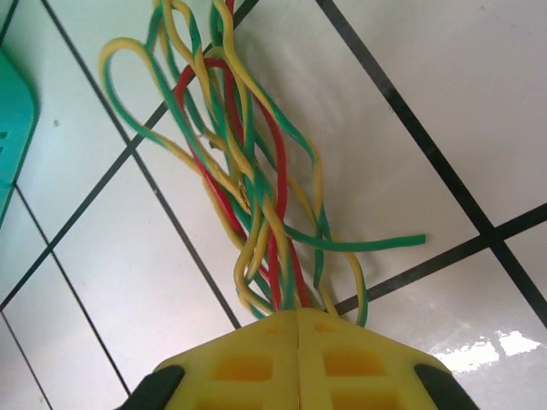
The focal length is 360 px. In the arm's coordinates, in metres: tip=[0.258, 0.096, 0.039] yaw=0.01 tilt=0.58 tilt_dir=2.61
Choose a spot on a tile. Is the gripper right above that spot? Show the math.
Tile: pixel (477, 51)
Going straight down, the gripper lands at: (343, 284)
Error right in the image ≈ 0.036 m
Error up in the image ≈ 0.069 m
Image right, in the arm's axes = (cos(yaw), sin(yaw)) = (cos(0.01), sin(0.01)) = (1.000, 0.010)
Image up, in the arm's axes = (-sin(yaw), cos(yaw)) = (-0.010, 1.000)
Move = error right · image right + error up · image up = 0.036 · (1.000, 0.010) + 0.069 · (-0.010, 1.000) = (0.035, 0.069) m
Goal = tip + move = (0.258, 0.096) + (0.035, 0.069) = (0.293, 0.165) m
Length of the move = √(0.035² + 0.069²) = 0.077 m
Lined up (within 0.02 m)? 0.077 ≥ 0.02, so no
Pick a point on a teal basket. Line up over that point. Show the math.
Teal basket: pixel (16, 102)
Going straight down, the gripper lands at: (343, 284)
Error right in the image ≈ -0.160 m
Error up in the image ≈ 0.068 m
Image right, in the arm's axes = (cos(yaw), sin(yaw)) = (cos(0.01), sin(0.01)) = (1.000, 0.010)
Image up, in the arm's axes = (-sin(yaw), cos(yaw)) = (-0.010, 1.000)
Move = error right · image right + error up · image up = -0.160 · (1.000, 0.010) + 0.068 · (-0.010, 1.000) = (-0.161, 0.066) m
Goal = tip + move = (0.258, 0.096) + (-0.161, 0.066) = (0.097, 0.162) m
Length of the move = √((-0.161)² + 0.066²) = 0.174 m
Lined up to begin with (within 0.02 m)? 0.174 ≥ 0.02, so no
